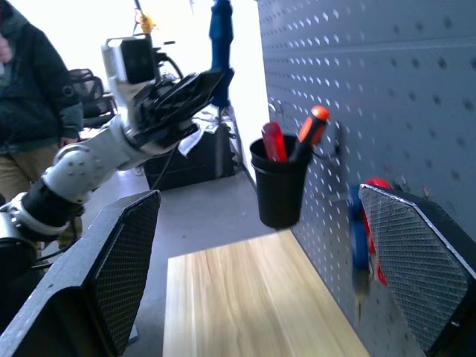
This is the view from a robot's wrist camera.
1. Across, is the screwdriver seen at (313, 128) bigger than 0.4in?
Yes
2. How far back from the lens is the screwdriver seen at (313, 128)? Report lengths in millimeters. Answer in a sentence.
Measured from the camera, the screwdriver seen at (313, 128) is 352mm away.
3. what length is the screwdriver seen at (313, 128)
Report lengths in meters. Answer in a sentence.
The physical length of the screwdriver seen at (313, 128) comes to roughly 0.067m.
